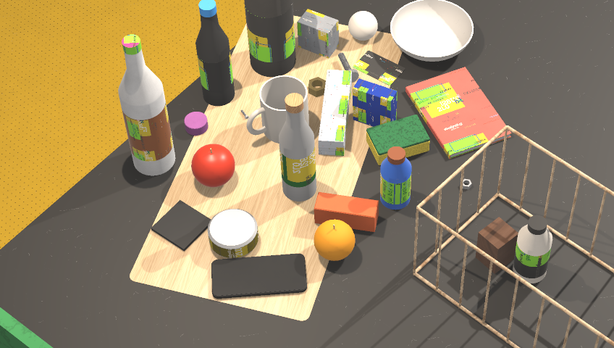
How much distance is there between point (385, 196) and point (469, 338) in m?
0.300

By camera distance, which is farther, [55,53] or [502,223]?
[55,53]

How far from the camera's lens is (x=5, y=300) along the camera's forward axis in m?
2.136

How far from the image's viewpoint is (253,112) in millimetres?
2277

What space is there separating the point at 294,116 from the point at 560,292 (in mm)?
524

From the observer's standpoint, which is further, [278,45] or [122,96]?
[278,45]

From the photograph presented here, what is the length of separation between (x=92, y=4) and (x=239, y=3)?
0.414 m

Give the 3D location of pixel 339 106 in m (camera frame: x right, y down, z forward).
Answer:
(0.060, -0.122, 2.328)

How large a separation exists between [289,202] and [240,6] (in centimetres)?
143.3

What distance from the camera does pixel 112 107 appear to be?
3.348m

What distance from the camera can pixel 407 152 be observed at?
2.287 m

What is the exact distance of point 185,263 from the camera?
217.0 cm

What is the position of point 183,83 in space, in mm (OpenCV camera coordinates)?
(-327, -241, 3394)

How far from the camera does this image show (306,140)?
2.135 m

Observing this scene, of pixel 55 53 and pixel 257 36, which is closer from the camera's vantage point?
pixel 257 36

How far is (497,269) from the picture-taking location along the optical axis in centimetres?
212.9

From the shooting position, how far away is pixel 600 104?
2365 mm
